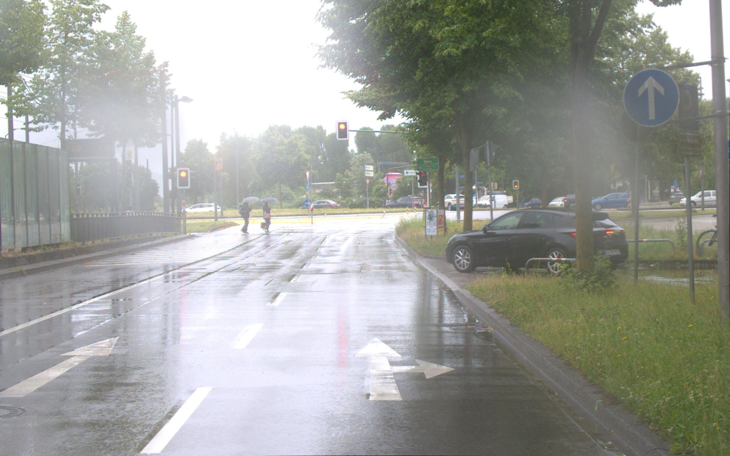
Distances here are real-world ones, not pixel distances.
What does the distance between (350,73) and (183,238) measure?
1594cm

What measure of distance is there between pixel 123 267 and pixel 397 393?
24.0 meters

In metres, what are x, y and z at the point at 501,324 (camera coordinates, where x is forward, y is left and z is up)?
(17.01, -1.82, -1.32)

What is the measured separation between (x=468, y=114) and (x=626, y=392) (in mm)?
27372

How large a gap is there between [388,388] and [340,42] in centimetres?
2547

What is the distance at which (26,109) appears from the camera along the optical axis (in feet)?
122

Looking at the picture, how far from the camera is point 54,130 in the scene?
38434 mm

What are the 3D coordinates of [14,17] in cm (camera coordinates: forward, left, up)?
(2739, 733, 430)

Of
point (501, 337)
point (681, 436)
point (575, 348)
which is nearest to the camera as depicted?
point (681, 436)

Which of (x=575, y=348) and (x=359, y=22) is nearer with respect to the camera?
(x=575, y=348)

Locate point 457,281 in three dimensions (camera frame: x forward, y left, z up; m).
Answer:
(26.40, -1.92, -1.17)

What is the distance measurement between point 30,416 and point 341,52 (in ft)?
92.1

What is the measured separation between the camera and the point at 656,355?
1008 centimetres

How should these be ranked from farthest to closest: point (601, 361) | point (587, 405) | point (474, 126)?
point (474, 126) > point (601, 361) > point (587, 405)

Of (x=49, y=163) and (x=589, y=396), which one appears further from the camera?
(x=49, y=163)

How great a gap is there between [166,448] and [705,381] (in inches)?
151

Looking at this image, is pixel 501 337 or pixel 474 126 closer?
pixel 501 337

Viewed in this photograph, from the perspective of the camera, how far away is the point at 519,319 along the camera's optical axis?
16407 mm

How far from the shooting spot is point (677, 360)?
34.2 feet

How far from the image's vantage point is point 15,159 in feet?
97.5

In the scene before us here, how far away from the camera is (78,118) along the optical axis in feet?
126

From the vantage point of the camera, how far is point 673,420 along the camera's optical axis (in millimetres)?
8323

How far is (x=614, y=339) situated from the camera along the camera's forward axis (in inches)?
502
